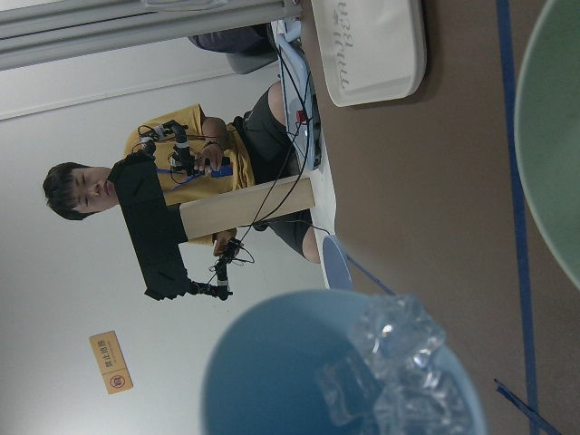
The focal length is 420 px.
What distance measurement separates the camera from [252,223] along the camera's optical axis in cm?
125.6

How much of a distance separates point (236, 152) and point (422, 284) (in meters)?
1.271

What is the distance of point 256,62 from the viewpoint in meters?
1.512

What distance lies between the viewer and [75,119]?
2271mm

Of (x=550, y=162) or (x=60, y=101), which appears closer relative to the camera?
(x=550, y=162)

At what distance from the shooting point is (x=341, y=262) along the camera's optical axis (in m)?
0.881

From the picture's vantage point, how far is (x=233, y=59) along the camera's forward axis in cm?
150.7

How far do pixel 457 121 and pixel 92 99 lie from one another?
236.2 centimetres

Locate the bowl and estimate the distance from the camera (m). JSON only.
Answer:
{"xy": [555, 137], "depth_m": 0.170}

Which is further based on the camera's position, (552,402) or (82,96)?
(82,96)

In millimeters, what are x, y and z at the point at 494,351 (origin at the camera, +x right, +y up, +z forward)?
(162, -104, 334)

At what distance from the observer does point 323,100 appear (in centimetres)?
58.8

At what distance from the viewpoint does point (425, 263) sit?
415 mm

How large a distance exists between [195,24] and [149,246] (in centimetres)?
78.3

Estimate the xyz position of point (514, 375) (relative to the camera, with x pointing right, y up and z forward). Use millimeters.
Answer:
(169, -117, 317)

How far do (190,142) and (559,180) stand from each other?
1.444m

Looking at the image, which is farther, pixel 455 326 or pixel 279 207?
pixel 279 207

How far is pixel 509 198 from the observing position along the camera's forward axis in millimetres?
271
